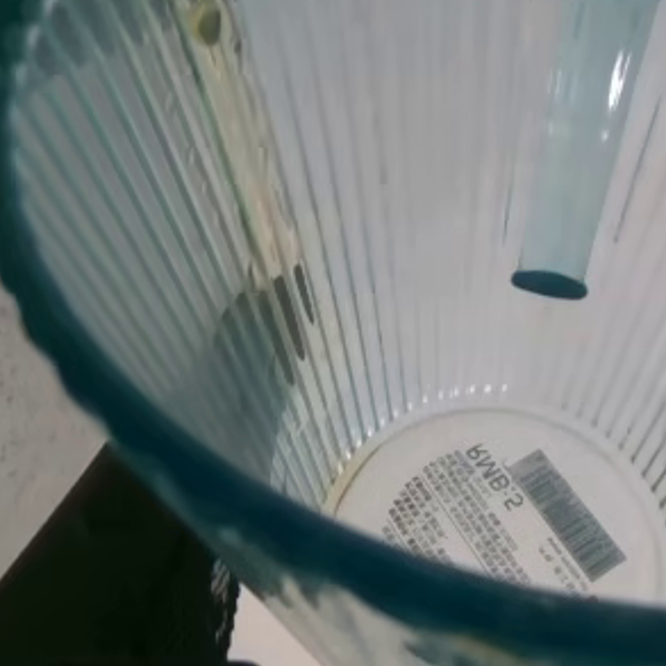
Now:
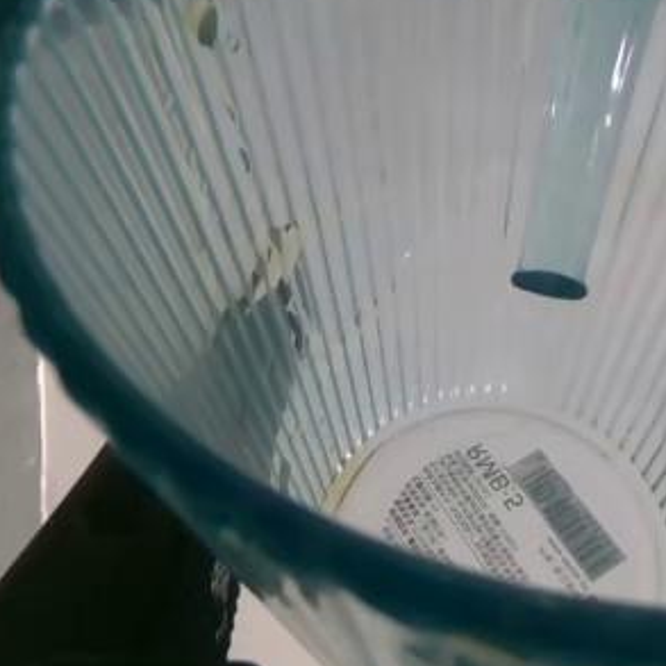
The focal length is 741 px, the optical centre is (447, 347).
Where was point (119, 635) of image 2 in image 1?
on the gripper
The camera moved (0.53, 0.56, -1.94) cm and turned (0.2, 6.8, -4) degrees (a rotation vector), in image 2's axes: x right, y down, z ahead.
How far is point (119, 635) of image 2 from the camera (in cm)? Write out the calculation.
Match in image 1: it moves with the camera, so can't triangulate
Depth ≈ 7.1 cm
